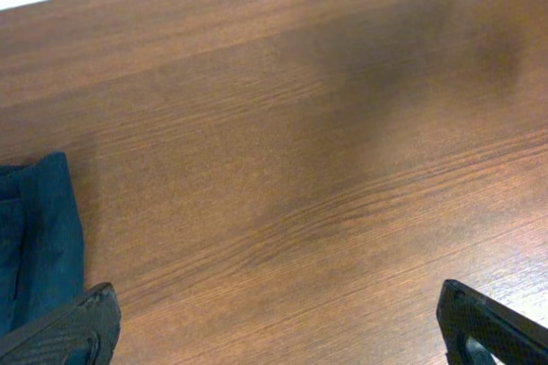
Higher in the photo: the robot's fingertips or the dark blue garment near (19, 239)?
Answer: the dark blue garment near (19, 239)
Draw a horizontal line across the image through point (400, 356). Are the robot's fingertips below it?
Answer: no
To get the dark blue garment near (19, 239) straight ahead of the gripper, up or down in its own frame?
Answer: down
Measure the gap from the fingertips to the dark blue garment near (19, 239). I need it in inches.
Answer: 12.6
